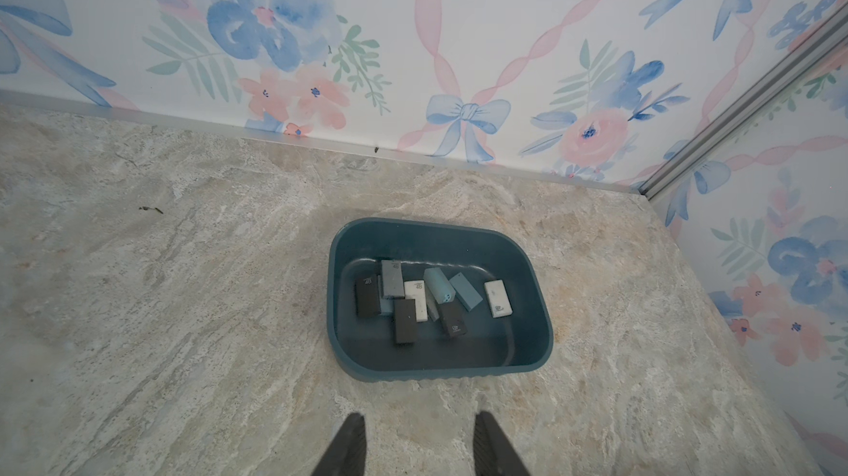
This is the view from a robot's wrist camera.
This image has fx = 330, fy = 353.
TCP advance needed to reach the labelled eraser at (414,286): 26.2 centimetres
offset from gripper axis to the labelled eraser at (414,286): left: 1.0 centimetres and down: 13.5 centimetres
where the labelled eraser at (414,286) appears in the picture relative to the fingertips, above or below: above
